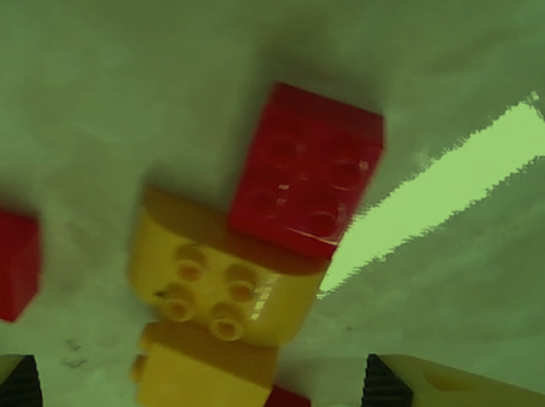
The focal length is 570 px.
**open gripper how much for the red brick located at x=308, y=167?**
~3.1 cm

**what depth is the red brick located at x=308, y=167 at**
~14.4 cm

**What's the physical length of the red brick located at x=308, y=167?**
~4.4 cm

